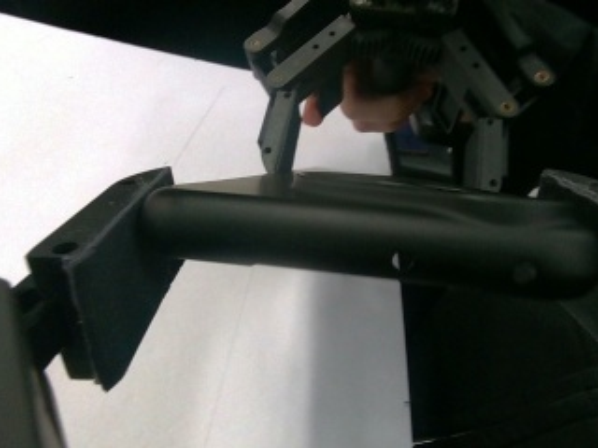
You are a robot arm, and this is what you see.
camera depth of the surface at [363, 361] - 25.3 cm.
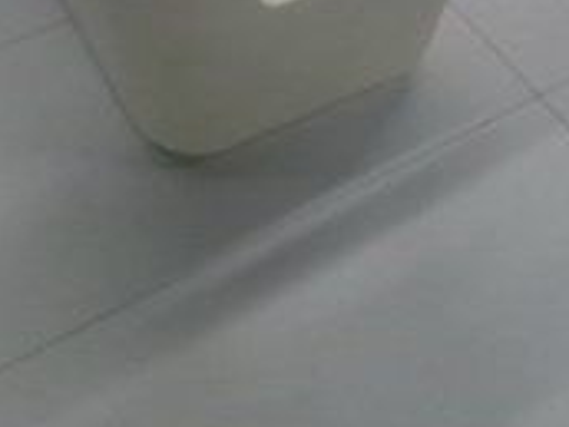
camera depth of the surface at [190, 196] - 18.8 cm.
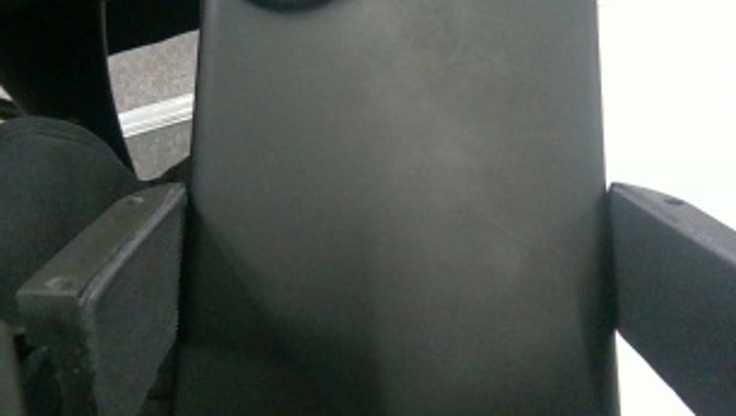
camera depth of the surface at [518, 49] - 8.8 cm.
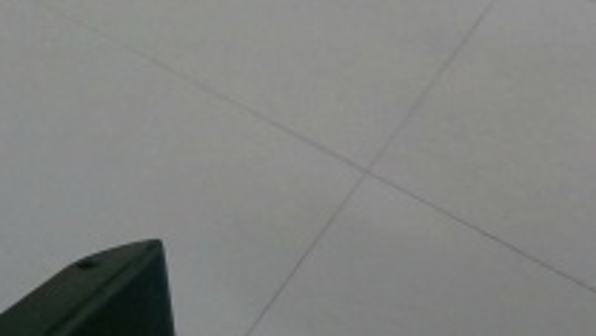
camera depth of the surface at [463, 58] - 20.7 cm.
